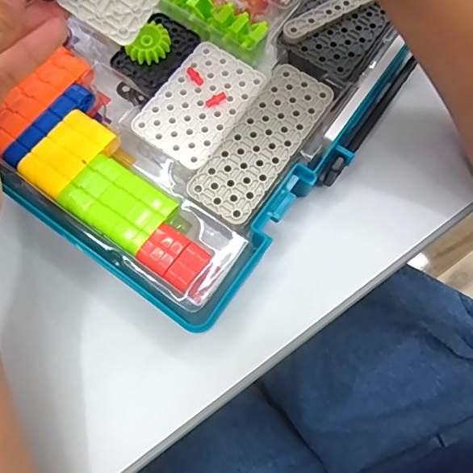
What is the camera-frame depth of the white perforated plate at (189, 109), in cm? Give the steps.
Edges: (233, 56), (162, 151)
Physical span across the line of sight ≈ 7.1 cm
Span in pixels = √((233 − 162)² + (151 − 56)²) = 119 px
Focal length ≈ 450 px
Depth = focal length × physical span ÷ span in pixels = 450 × 7.1 ÷ 119 = 26.8 cm
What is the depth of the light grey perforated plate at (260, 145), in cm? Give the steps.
Edges: (310, 76), (211, 211)
Physical span across the line of sight ≈ 9.5 cm
Span in pixels = √((310 − 211)² + (211 − 76)²) = 167 px
Depth = focal length × physical span ÷ span in pixels = 450 × 9.5 ÷ 167 = 25.6 cm
